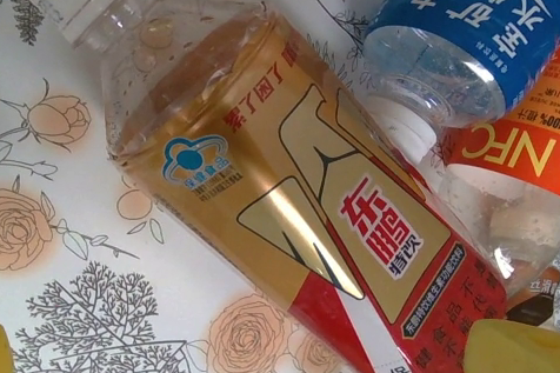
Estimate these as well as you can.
> Are the jaws nearer the blue-labelled bottle at (473,22) or the gold-and-red bottle at (295,211)? Reply in plain English.
I'd say the gold-and-red bottle.
> Which way should I jog the tool to line it up with the orange-labelled bottle at (537,157), left or right? Reply in plain English.
Easy: right.
> From the fingertips, how far forward (along the gripper axis) is the orange-labelled bottle at (537,157) in m? Reply in plain English.
Approximately 0.102 m.
